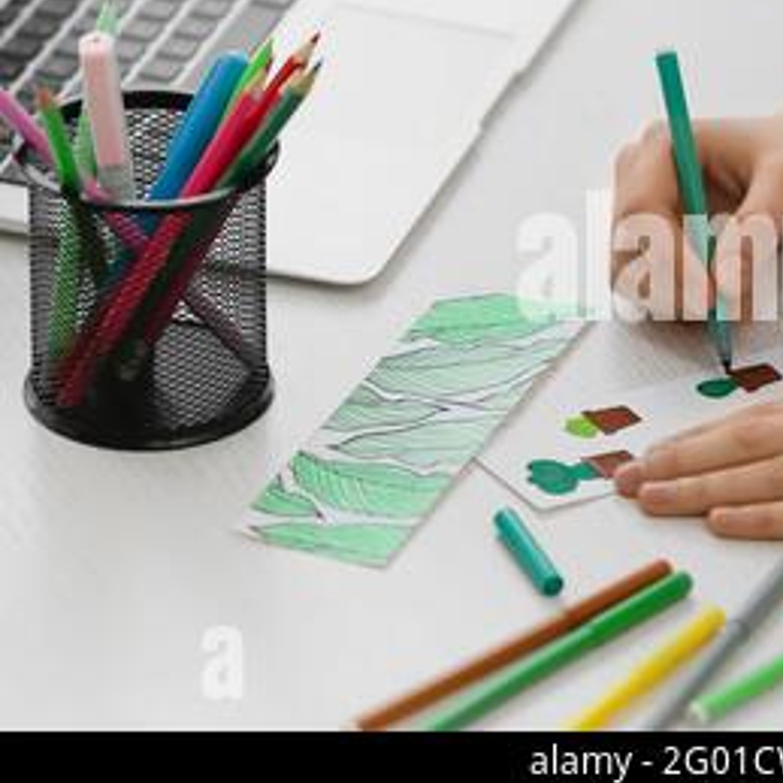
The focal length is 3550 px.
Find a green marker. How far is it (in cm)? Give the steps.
Location: (693, 191)
Edge pixels: (663, 49), (727, 367)
Apparent span = sqrt((727 - 663)**2 + (367 - 49)**2) = 324 px
Physical span ~ 12.0 cm
Distance from the camera = focal length * physical span / apparent span = 3550 * 12.0 / 324 = 131.5 cm
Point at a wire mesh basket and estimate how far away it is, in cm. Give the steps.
Location: (146, 300)
Edge pixels: (137, 92), (155, 448)
Apparent span = sqrt((155 - 137)**2 + (448 - 92)**2) = 356 px
Physical span ~ 12.5 cm
Distance from the camera = focal length * physical span / apparent span = 3550 * 12.5 / 356 = 124.6 cm
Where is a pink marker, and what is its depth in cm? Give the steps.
Location: (107, 116)
Edge pixels: (95, 34), (119, 198)
Apparent span = sqrt((119 - 95)**2 + (198 - 34)**2) = 166 px
Physical span ~ 5.6 cm
Distance from the camera = focal length * physical span / apparent span = 3550 * 5.6 / 166 = 119.8 cm
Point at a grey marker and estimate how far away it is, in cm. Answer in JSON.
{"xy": [727, 642], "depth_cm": 116.4}
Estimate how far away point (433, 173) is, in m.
1.398
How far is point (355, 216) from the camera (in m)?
1.366
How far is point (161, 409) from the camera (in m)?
1.246
